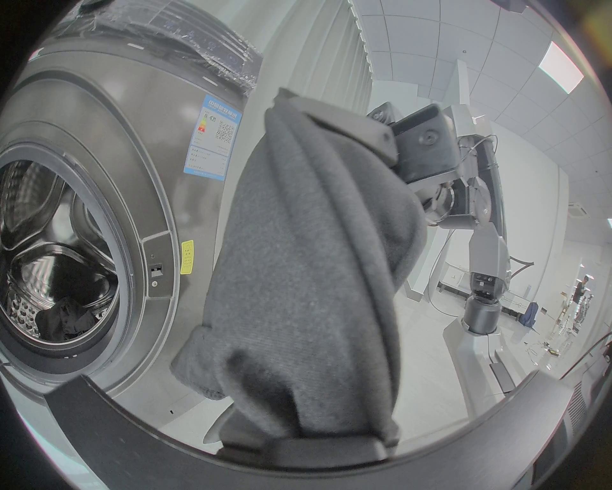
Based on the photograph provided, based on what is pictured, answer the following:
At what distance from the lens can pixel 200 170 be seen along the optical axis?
0.191 meters

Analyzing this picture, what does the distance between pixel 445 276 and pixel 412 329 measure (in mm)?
1480

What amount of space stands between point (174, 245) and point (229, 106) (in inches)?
8.44

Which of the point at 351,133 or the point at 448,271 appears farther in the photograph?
the point at 448,271

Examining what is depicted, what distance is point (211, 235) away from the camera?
0.802 ft

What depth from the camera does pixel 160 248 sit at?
18.2 centimetres

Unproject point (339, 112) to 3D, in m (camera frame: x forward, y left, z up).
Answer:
(0.072, -0.018, 0.070)

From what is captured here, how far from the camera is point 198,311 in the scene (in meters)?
0.259

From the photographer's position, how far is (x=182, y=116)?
0.137m

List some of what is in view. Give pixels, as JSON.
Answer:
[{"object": "garment", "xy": [307, 287]}]

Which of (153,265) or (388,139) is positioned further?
(153,265)

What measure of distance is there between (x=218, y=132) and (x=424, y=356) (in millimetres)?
1237

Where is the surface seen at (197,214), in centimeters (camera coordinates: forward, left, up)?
(21.1, 15.6, 4.3)

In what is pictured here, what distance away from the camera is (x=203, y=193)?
20.7 centimetres

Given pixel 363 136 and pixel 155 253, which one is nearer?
pixel 363 136

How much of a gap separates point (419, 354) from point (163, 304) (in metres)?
1.143

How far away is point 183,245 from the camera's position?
0.206m

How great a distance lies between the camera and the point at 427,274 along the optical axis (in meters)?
1.378
